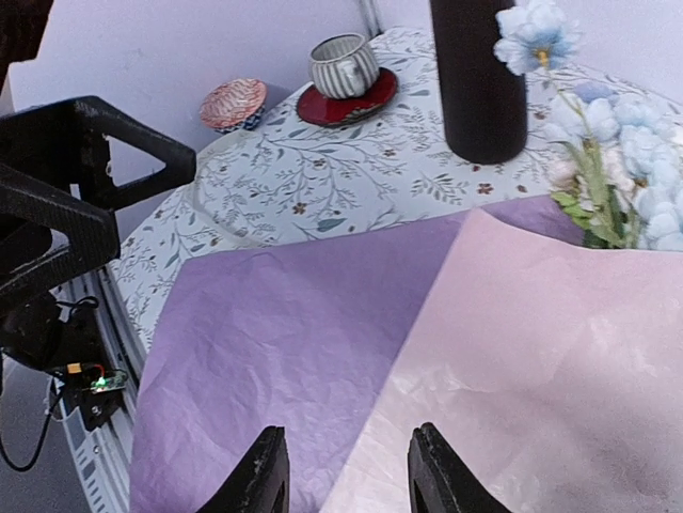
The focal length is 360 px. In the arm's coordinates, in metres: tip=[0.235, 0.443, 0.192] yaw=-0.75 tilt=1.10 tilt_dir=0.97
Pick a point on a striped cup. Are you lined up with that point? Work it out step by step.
Striped cup: at (345, 68)
Where the gripper would land if it went straight down: (418, 465)
Offset right in the image ≈ -0.019 m
Offset up in the image ≈ 0.439 m
Image right, in the arm's axes = (cos(yaw), sin(yaw)) = (cos(-0.75), sin(-0.75)) = (0.732, -0.682)
Image up, in the arm's axes = (-sin(yaw), cos(yaw)) = (0.682, 0.732)
Move = offset right × image right + offset up × image up = -0.019 × (0.732, -0.682) + 0.439 × (0.682, 0.732) = (0.285, 0.334) m
Target = tip + move = (0.235, 0.443) + (0.285, 0.334) = (0.520, 0.777) m
Distance to move = √(0.285² + 0.334²) = 0.439 m
Lined up (within 0.02 m)? 0.439 ≥ 0.02, so no
